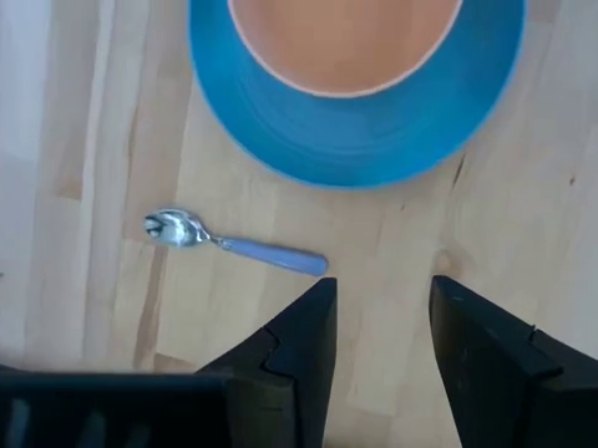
1. From where the camera sits, does point (46, 337) lie nearer than the lilac-handled spoon at pixel (234, 243)? Yes or no?
No
2. please estimate depth for point (522, 135)
Use a full sentence.
Point (522, 135) has a depth from the camera of 0.307 m.
3. how much farther is point (234, 324) compared to point (484, 111)
Use a full sentence.
Depth-wise, point (234, 324) exceeds point (484, 111) by 0.096 m.
4. If I'm looking through this camera, how far away is point (282, 361)? Use a full sentence.
Relative to the camera, point (282, 361) sits at a depth of 0.064 m.
5. Distance, the lilac-handled spoon at pixel (234, 243) to point (522, 135)? Use a full sentence.
The lilac-handled spoon at pixel (234, 243) and point (522, 135) are 0.260 m apart.
